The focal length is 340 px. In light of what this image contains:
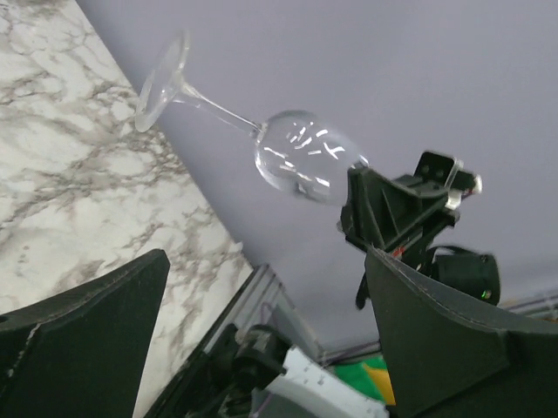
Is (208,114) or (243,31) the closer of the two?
(243,31)

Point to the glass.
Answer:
(296, 157)

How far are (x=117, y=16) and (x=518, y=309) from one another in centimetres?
103.6

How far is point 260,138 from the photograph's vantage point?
265 millimetres

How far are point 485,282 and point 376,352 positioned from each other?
21.32 inches

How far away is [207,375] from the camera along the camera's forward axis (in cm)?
56.4

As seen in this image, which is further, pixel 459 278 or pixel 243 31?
pixel 243 31

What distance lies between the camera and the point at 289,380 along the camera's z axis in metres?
0.504

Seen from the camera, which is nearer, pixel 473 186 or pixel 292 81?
pixel 473 186

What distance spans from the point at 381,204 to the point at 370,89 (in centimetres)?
38.2

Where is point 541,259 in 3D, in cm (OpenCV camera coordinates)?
(49.9, 8.8, 64.8)

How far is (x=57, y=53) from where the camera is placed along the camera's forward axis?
59.5cm

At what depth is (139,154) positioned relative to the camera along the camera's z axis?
25.94 inches

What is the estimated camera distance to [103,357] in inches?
3.76

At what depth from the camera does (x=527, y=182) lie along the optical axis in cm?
59.8

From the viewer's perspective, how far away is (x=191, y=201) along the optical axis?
727 mm

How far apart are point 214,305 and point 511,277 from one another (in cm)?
59.3

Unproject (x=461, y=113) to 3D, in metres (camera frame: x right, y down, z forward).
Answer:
(0.308, -0.171, 0.581)
